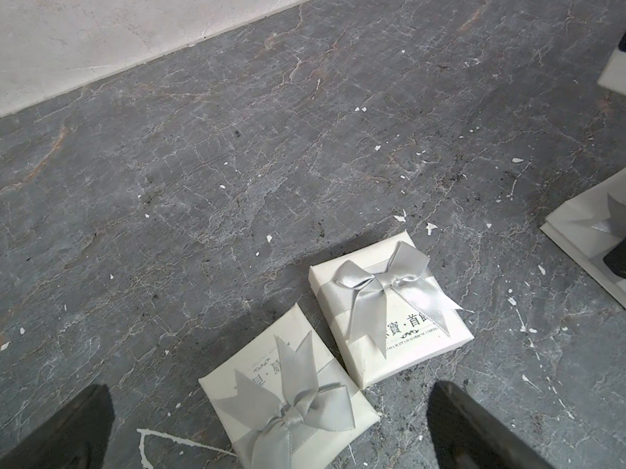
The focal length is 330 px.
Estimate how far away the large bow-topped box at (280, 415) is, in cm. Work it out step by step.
Real size ≈ 7.1 cm
Opposite edges: (234, 450), (343, 370)
Apparent size = sqrt((343 - 234)^2 + (450 - 370)^2) = 135 px
Distance = focal length * real size / apparent size = 330 * 7.1 / 135 = 17.4 cm
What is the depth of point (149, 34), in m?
0.429
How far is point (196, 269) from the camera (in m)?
0.268
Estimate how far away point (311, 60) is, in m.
0.394
